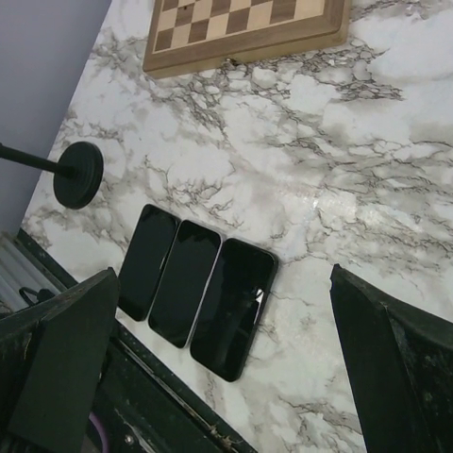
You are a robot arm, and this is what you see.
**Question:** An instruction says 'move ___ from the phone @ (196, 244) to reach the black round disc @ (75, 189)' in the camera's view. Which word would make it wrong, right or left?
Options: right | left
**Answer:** right

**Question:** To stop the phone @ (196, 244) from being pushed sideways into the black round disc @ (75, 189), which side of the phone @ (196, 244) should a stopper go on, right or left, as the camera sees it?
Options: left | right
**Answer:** left

